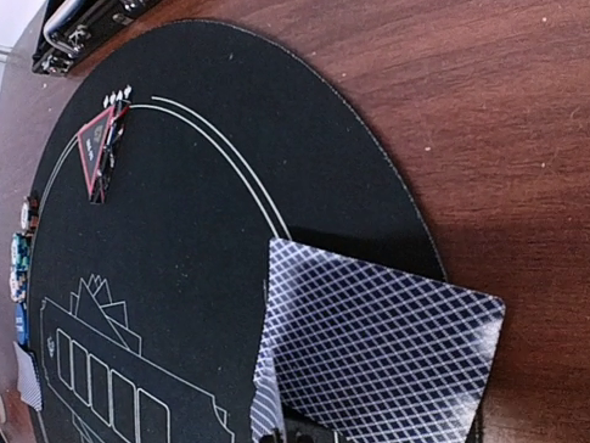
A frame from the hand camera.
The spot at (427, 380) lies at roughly 4.4 inches from the camera.
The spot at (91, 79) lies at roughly 11.3 inches from the camera.
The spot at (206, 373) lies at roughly 7.0 inches from the camera.
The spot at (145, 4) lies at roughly 9.1 inches from the camera.
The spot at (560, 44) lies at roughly 3.8 inches from the camera.
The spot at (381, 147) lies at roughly 5.1 inches from the camera.
